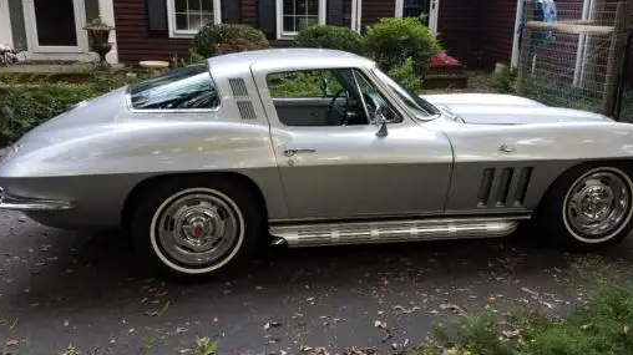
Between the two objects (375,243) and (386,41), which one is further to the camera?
(386,41)

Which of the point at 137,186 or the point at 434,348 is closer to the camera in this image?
the point at 434,348

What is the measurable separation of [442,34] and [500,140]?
11.2m

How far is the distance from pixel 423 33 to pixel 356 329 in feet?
26.3

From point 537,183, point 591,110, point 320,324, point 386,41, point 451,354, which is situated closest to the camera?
point 451,354

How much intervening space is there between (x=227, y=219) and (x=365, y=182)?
90 centimetres

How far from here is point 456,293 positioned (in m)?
3.73

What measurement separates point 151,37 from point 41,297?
975cm

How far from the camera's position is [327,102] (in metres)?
4.60

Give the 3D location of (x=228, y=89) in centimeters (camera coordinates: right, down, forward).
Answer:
(-56, -57, 385)

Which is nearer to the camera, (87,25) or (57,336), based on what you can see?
(57,336)

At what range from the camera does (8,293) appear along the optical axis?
3.73m

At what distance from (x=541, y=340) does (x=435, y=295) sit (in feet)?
3.49

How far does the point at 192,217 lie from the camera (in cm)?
371

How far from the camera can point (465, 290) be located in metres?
3.77

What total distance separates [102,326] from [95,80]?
6029mm

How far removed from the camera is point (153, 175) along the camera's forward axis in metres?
3.56

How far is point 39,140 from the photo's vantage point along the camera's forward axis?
3.77 meters

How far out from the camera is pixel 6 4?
1206 centimetres

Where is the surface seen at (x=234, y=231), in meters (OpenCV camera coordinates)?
(-0.51, 0.33, 3.79)

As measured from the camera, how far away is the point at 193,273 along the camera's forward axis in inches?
150

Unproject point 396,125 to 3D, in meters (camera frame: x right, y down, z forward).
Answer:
(0.53, -0.34, 3.93)

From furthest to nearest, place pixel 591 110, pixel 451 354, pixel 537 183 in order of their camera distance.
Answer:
pixel 591 110 → pixel 537 183 → pixel 451 354
